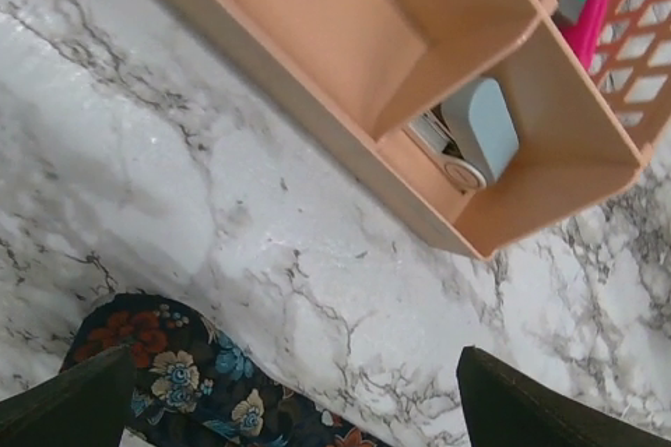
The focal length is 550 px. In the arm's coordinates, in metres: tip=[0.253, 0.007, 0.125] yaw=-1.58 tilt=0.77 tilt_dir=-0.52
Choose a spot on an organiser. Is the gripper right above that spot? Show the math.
Organiser: pixel (358, 38)
Where the gripper would land: (197, 281)
Gap right in the image ≈ 0.064 m
Gap up in the image ≈ 0.104 m
Image right, in the arm's axes = (cos(yaw), sin(yaw)) = (cos(-1.58), sin(-1.58)) = (-0.009, -1.000)
Image up, in the arm's axes = (-sin(yaw), cos(yaw)) = (1.000, -0.009)
Move = gap right · image right + gap up · image up = 0.064 · (-0.009, -1.000) + 0.104 · (1.000, -0.009) = (0.103, -0.065) m
Target = tip + move = (0.253, 0.007) + (0.103, -0.065) = (0.356, -0.058) m
Length of the move = √(0.103² + (-0.065)²) = 0.122 m
Lined up (within 0.02 m)? 0.122 ≥ 0.02, so no
